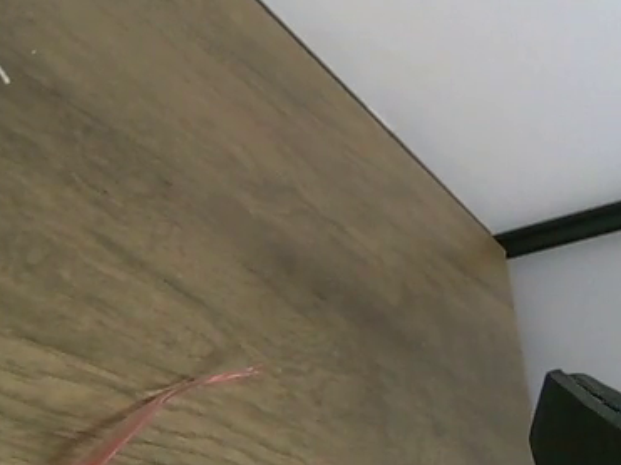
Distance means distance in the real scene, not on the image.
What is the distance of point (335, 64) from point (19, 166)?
16.89 inches

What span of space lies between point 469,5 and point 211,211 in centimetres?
34.4

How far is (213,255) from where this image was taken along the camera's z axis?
0.422m

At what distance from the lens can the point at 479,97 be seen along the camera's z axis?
72.8cm

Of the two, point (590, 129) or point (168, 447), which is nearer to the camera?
point (168, 447)

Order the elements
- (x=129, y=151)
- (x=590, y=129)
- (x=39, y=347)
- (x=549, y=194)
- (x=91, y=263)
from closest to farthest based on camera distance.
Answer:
(x=39, y=347), (x=91, y=263), (x=129, y=151), (x=590, y=129), (x=549, y=194)

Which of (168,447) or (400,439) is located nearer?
(168,447)

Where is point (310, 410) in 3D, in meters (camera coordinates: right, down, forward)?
(-0.001, 0.121, 0.464)

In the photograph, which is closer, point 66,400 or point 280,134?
point 66,400

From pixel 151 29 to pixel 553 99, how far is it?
474 mm

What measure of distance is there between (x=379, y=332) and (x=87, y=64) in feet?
1.095

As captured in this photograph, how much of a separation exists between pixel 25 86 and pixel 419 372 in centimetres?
43.0

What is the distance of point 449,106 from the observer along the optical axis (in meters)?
0.741

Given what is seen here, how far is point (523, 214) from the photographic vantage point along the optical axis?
0.932 m

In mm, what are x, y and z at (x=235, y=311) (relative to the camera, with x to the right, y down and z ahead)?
(-49, 51, 425)

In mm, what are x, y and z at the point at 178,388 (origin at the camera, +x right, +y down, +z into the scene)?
(-74, 87, 366)

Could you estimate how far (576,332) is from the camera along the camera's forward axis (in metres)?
0.895

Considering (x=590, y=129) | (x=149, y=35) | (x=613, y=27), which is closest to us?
(x=149, y=35)

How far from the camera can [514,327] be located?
0.878 m

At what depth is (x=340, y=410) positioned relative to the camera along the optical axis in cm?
49.5

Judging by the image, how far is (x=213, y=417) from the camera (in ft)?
1.257

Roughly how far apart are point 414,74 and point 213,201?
0.342 metres

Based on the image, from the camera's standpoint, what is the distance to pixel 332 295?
1.745 ft
